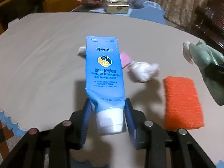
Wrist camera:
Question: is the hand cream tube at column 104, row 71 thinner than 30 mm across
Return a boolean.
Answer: false

